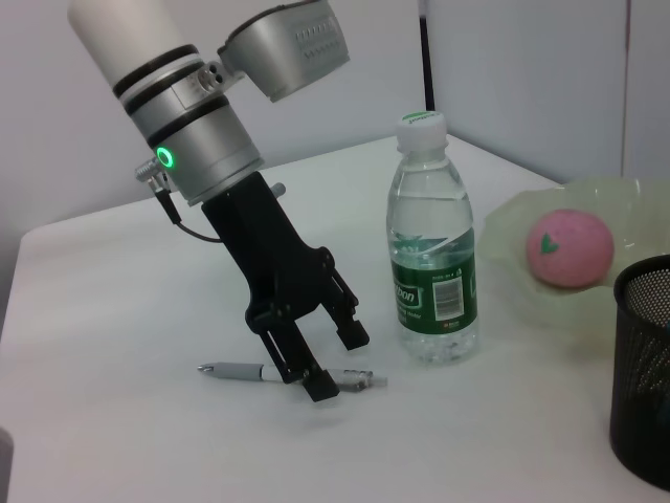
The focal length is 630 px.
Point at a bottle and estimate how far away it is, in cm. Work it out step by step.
Location: (434, 263)
Endpoints: (420, 112), (441, 363)
Size in pixels = sqrt((441 - 420)^2 + (363 - 112)^2) = 252 px
Actual size ≈ 18.1 cm
Depth = focal length * actual size / size in pixels = 630 * 18.1 / 252 = 45.2 cm
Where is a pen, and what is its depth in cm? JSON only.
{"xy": [242, 369], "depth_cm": 48.5}
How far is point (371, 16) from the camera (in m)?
0.89
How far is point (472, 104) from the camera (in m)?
0.88
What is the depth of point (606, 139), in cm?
64.2
